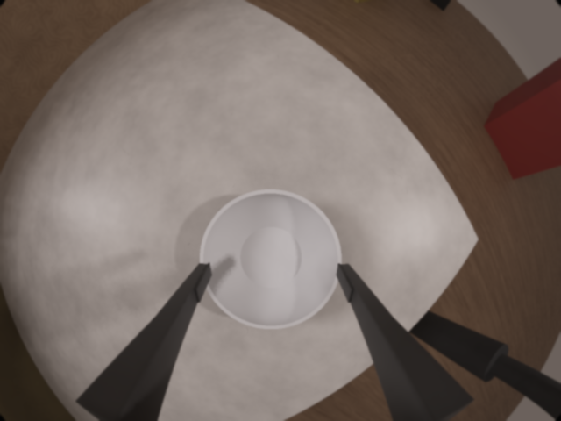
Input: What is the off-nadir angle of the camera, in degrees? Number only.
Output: 6
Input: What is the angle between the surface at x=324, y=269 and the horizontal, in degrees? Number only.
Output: 52
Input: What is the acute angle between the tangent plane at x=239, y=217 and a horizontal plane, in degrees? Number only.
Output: 47
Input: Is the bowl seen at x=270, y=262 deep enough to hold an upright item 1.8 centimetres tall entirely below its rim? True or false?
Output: True.
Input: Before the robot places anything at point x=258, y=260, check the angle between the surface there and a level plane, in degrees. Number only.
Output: 0
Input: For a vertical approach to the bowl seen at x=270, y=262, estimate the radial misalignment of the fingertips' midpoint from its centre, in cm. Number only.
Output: 0.4
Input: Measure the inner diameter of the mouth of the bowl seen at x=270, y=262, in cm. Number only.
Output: 12.4
